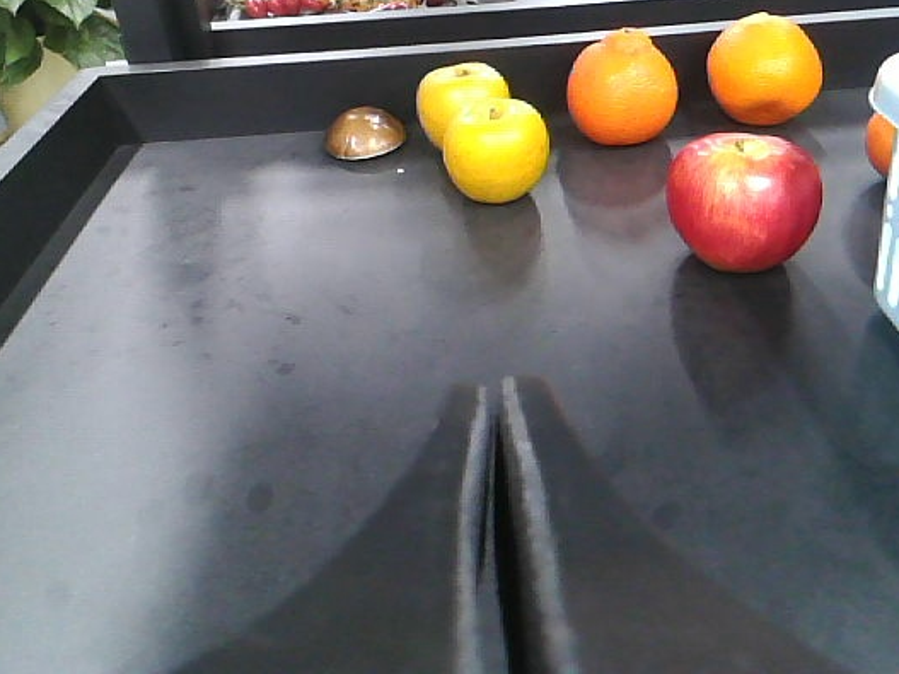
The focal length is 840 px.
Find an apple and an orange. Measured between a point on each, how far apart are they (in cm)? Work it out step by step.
Apple: at (742, 191), depth ≈ 52.0 cm
Orange: at (621, 84), depth ≈ 69.2 cm
Gap across the image ≈ 10.8 cm
Depth gap = 69.2 − 52.0 = 17.2 cm
Distance = √(gap across the image² + depth gap²) = √(10.8² + 17.2²) = 20.3 cm
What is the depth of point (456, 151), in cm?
63.9
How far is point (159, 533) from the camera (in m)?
0.40
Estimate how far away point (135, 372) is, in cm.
50.4
